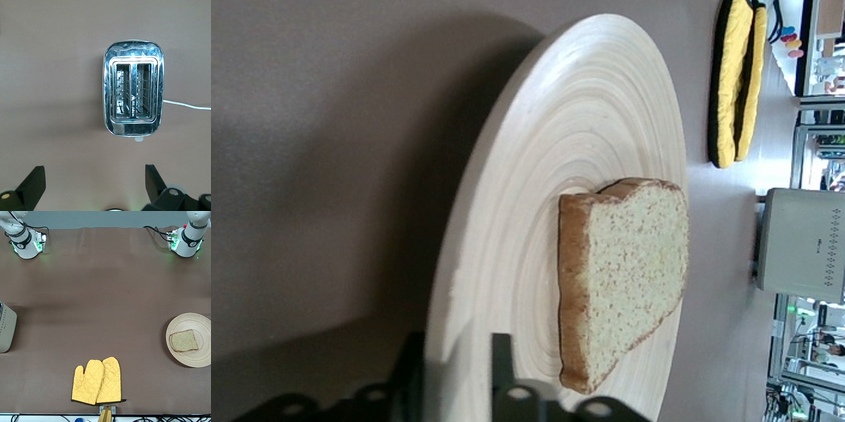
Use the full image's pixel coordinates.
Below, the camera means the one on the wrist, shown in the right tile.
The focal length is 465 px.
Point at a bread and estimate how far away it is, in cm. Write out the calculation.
Position in the image: (627, 269)
Edges: (623, 179), (623, 357)
Size in pixels = 357 − 179 = 178 px
Real size ≈ 11.4 cm
Distance from the camera = focal length × real size ÷ size in pixels = 465 × 11.4 ÷ 178 = 29.8 cm
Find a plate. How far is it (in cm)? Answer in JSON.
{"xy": [580, 125], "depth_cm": 25.2}
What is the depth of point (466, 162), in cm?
21.9
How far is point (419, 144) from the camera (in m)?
0.194
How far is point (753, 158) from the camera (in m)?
0.933
